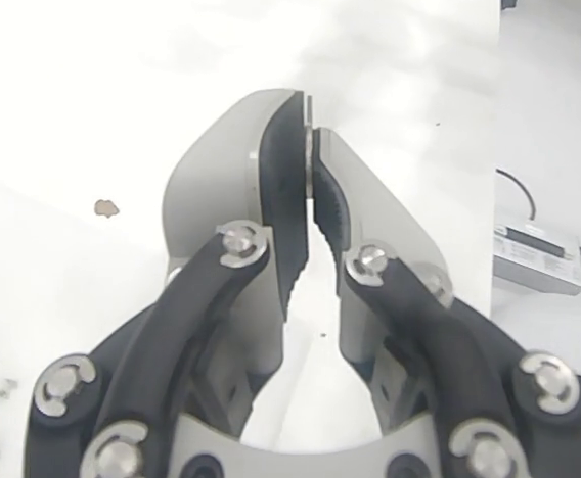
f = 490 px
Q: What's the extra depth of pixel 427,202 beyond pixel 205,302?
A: Approximately 262 millimeters
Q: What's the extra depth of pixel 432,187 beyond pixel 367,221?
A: Approximately 258 millimeters
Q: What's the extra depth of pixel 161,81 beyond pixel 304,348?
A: Approximately 68 millimeters
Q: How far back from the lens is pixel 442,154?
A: Approximately 378 millimeters
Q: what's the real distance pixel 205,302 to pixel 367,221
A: Approximately 36 millimeters
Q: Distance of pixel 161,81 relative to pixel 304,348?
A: Approximately 211 millimeters
